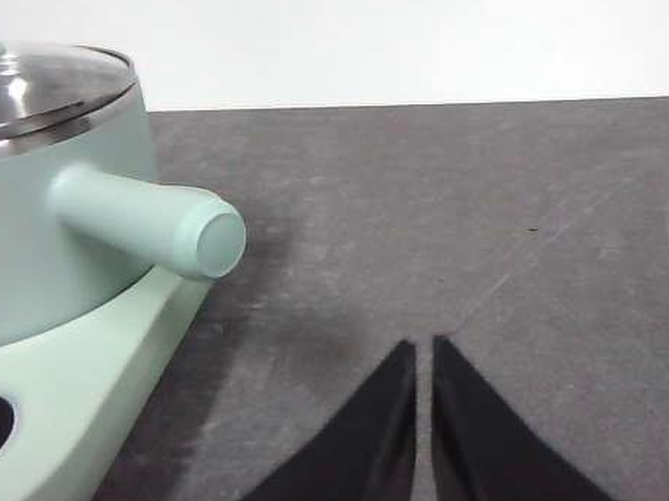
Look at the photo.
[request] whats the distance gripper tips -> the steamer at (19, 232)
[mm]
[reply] 220 millimeters
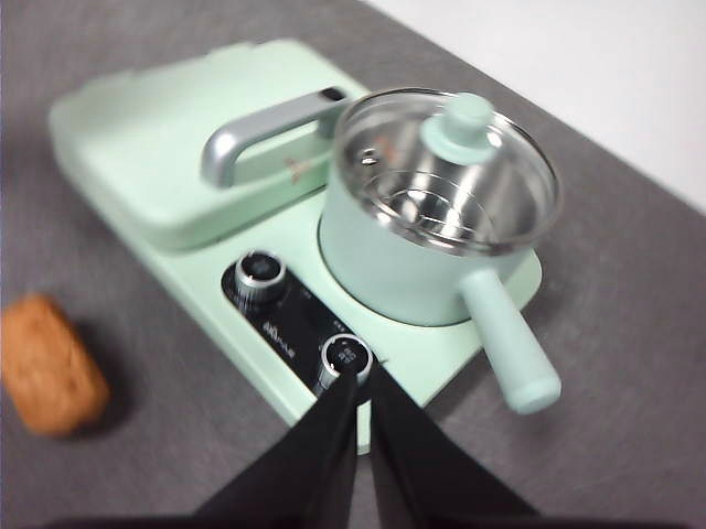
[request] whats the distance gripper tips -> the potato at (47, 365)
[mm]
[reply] 254 millimeters
